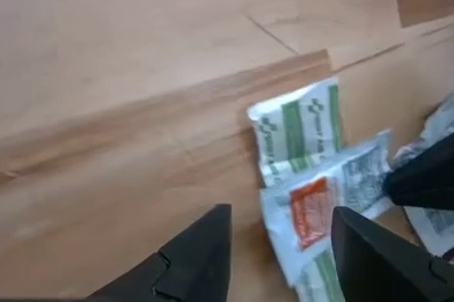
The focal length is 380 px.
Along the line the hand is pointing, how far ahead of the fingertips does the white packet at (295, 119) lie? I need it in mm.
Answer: 17 mm
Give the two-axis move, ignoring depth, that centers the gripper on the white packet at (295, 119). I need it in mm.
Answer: 5 mm right, 27 mm up
